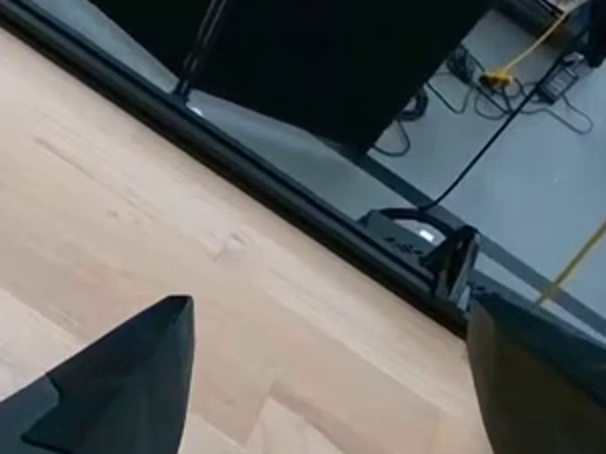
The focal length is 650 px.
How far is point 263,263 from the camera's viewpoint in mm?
429

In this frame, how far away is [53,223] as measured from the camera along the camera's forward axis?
0.374 metres

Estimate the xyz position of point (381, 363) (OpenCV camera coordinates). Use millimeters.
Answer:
(51, 89, 430)

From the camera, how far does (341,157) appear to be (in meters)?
1.828

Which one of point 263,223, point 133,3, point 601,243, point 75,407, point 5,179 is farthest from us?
point 601,243

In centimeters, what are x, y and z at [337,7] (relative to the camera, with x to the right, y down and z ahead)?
(7.6, -50.5, 146.8)

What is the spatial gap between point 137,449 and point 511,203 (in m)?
2.164

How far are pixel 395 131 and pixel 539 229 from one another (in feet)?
1.863

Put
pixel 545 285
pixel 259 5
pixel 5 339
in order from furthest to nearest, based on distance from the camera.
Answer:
pixel 545 285 → pixel 259 5 → pixel 5 339

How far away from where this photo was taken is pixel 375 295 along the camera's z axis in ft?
1.505

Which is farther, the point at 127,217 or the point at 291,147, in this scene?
the point at 291,147

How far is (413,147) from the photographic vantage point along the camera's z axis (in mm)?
2050

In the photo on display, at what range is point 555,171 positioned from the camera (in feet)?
7.766

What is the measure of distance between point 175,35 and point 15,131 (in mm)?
1297

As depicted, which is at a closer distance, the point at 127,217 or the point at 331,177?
the point at 127,217

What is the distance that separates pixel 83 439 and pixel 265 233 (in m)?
0.383

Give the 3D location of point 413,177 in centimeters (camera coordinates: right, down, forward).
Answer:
(32.9, -15.2, 196.6)

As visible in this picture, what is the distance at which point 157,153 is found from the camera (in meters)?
0.438

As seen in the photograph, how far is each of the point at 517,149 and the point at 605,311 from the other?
0.635 m

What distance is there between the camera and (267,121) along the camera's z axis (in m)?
1.768

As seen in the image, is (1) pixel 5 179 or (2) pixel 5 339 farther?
(1) pixel 5 179

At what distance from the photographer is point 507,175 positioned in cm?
221.4

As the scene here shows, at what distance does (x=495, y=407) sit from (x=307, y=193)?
37.4 centimetres
